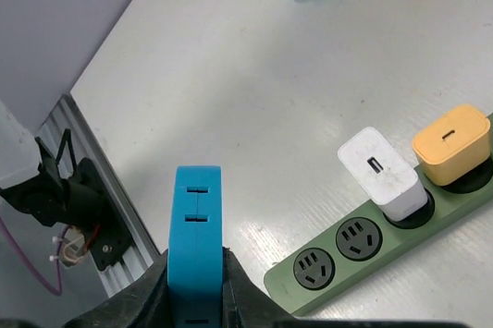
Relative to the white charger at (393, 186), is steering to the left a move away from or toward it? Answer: Away from
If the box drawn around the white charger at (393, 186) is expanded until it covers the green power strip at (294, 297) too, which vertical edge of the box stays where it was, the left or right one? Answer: Right
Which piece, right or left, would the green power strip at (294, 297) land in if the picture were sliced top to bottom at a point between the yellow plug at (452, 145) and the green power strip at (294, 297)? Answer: Left
